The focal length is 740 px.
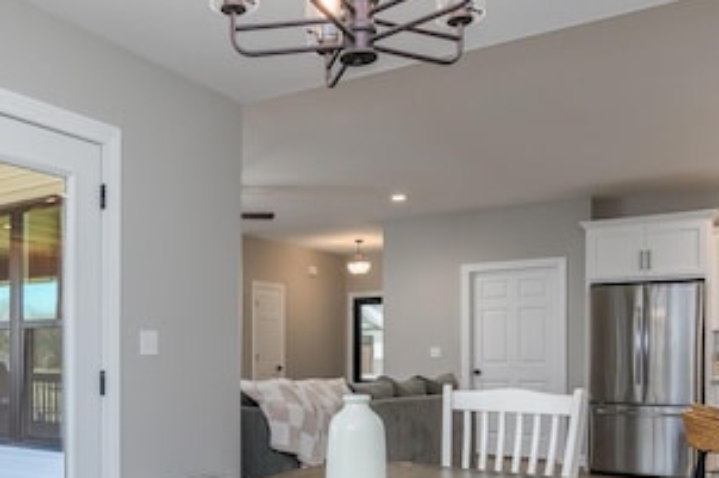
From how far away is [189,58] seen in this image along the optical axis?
333cm

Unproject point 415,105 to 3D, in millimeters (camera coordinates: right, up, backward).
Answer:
(298, 780, -4713)

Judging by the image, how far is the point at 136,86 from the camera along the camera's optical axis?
3261 millimetres

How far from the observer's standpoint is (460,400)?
2623 millimetres

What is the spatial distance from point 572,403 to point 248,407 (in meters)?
2.76

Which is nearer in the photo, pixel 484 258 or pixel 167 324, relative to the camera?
pixel 167 324

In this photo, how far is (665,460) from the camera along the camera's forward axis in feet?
21.4

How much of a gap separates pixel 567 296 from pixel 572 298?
0.16ft

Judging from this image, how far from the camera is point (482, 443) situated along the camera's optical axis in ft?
8.18

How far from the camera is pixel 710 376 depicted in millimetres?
6902

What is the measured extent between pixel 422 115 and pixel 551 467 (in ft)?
9.57

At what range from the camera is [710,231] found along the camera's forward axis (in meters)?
6.95

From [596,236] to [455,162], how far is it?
1.92m

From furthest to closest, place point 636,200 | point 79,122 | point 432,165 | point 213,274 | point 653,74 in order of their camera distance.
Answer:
point 636,200 > point 432,165 > point 653,74 > point 213,274 > point 79,122

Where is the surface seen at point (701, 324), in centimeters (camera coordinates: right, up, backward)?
(275, -75, -668)

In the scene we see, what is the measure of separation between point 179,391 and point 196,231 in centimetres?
78

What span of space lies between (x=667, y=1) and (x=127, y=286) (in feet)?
7.68

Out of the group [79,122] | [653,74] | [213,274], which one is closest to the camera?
[79,122]

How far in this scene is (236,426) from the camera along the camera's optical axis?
3.72m

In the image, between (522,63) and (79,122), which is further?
(522,63)

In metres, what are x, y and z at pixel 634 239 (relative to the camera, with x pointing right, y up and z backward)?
(2.36, -0.05, -7.15)

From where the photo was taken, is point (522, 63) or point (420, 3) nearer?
point (420, 3)

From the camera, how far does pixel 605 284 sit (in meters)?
7.20
